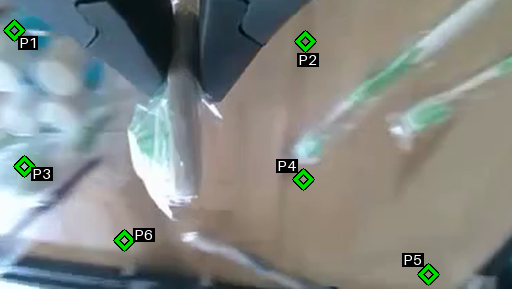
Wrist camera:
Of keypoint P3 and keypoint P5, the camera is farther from keypoint P5.
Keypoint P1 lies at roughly 0.203 m from the camera.
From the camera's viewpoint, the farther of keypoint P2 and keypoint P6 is keypoint P6.
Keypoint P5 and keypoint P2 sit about 0.344 m from each other.
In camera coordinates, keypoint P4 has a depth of 0.401 m.
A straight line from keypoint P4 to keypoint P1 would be 0.267 m long.
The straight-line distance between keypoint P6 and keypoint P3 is 0.367 m.
